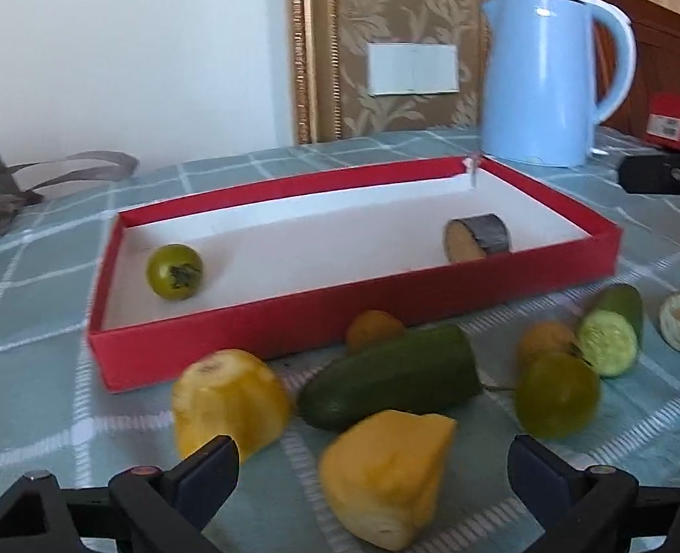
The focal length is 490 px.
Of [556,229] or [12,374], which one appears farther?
[556,229]

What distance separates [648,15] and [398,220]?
1.104 metres

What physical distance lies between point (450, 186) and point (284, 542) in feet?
1.168

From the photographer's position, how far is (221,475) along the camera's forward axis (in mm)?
116

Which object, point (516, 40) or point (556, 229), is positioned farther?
point (516, 40)

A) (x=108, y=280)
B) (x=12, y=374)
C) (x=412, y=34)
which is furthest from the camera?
(x=412, y=34)

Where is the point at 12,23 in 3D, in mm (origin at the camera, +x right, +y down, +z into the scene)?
(-517, -409, 561)

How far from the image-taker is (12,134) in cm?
63.3

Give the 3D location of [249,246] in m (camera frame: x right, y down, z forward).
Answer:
(-0.065, -0.022, 0.350)

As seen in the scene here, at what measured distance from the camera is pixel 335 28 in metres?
0.698

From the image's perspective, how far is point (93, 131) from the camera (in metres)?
0.693

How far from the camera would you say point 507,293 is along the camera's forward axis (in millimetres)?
261

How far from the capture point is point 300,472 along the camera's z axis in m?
0.170

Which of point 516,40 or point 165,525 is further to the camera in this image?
point 516,40

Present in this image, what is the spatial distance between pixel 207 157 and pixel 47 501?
773 mm

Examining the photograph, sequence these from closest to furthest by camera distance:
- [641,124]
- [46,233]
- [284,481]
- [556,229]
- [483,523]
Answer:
[483,523], [284,481], [556,229], [46,233], [641,124]

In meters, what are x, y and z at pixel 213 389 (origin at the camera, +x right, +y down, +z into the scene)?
(-0.044, 0.038, 0.162)

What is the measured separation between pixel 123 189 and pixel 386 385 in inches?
18.80

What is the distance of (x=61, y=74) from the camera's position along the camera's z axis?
0.634 meters

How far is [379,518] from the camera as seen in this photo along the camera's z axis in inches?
4.71

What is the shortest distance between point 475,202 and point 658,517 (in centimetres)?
36.0

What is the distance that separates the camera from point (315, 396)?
7.05 inches

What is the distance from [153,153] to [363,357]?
689mm
